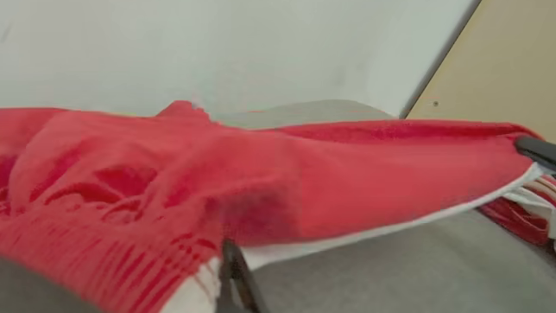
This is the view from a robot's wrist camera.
(1) Where along the depth axis is point (356,288), counting from the camera, in cm?
Solution: 23.6 centimeters
(2) Where along the depth axis is point (360,86), counting from the camera, in cm?
Solution: 90.3 centimeters
(3) Where along the depth axis is point (404,259), counting from the camera, in cm?
Solution: 28.2 centimeters
(4) Where along the depth axis is point (493,137), counting from the camera, in cm?
Solution: 30.5 centimeters
(5) Where along the depth axis is point (255,90), counting from the camera, in cm?
Solution: 66.1 centimeters
(6) Where along the depth axis is point (502,301), counting from the camera, in cm?
Solution: 28.4 centimeters
(7) What distance is point (75,26) from the camera at, in cm?
Solution: 38.7 centimeters
(8) In three-dimensional space, how far apart are point (493,137) and point (360,86), in cm?
Solution: 61.1 centimeters
